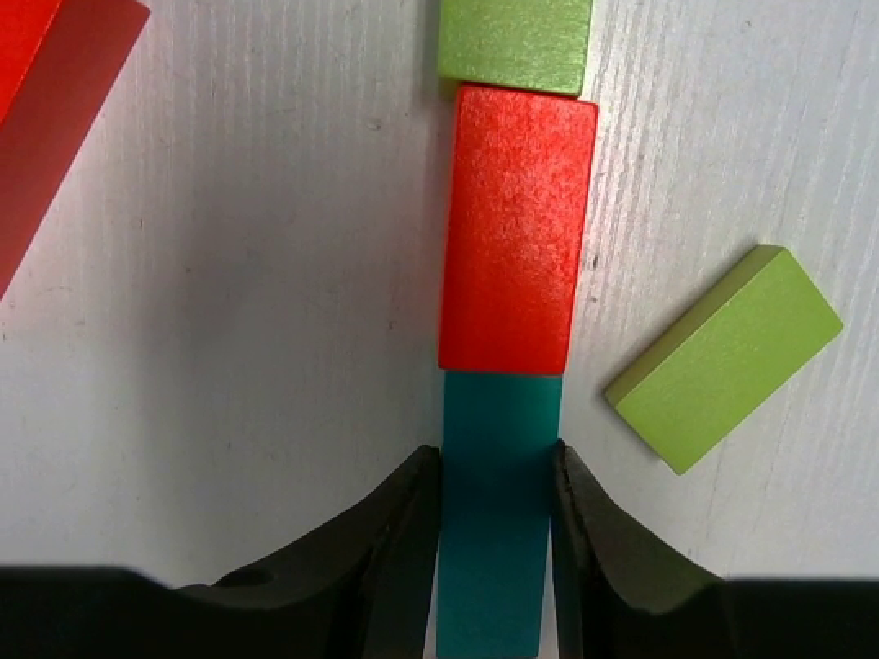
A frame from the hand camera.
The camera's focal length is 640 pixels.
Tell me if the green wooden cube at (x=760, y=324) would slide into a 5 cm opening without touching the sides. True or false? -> True.
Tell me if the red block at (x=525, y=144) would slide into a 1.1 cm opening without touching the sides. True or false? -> False.
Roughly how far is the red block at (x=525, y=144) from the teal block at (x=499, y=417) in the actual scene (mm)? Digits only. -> 56
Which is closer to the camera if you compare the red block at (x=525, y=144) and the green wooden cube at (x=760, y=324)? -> red block
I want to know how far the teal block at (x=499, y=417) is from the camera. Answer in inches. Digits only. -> 5
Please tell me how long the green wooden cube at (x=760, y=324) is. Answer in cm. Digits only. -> 5
